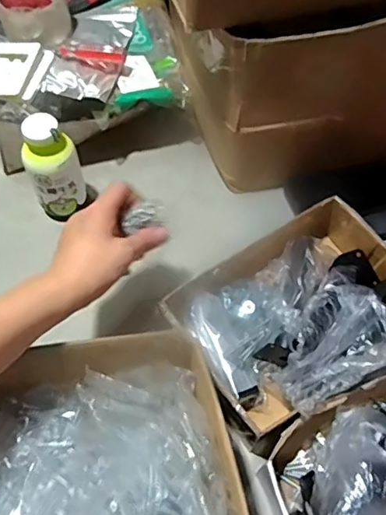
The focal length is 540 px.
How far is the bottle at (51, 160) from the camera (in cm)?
64.7
